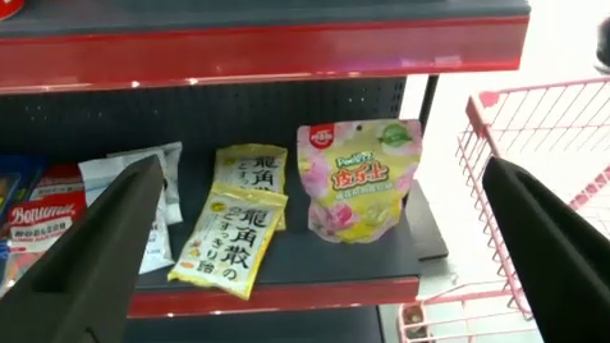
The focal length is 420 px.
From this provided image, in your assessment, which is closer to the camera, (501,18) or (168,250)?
(501,18)

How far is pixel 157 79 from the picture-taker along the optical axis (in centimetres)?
32.1

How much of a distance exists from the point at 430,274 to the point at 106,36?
1074 millimetres

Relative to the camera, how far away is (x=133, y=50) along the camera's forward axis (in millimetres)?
312

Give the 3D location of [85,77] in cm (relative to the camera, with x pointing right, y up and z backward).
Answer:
(-16.8, 7.1, -31.8)

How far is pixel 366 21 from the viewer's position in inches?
12.50

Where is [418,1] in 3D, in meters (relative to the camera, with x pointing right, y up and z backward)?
(0.086, 0.128, -0.327)

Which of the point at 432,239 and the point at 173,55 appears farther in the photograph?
the point at 432,239

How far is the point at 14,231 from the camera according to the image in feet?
2.121

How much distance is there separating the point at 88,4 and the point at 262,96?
16.35 inches

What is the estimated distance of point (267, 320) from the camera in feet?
3.183

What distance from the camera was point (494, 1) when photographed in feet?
1.078

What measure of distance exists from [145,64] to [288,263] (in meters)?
0.408

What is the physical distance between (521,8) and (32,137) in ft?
2.589

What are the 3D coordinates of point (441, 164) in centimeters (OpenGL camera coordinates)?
(46.2, 2.1, -145.5)

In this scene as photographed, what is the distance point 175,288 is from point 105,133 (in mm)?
335

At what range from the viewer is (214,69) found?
322 mm

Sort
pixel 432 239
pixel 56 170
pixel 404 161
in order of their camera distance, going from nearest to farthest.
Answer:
pixel 404 161 < pixel 56 170 < pixel 432 239

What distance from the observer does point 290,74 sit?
0.327m

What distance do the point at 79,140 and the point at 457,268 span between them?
992 millimetres

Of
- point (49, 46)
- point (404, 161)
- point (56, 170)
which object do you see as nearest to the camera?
point (49, 46)

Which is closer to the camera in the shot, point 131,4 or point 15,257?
point 131,4

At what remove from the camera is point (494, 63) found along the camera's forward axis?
0.339 metres
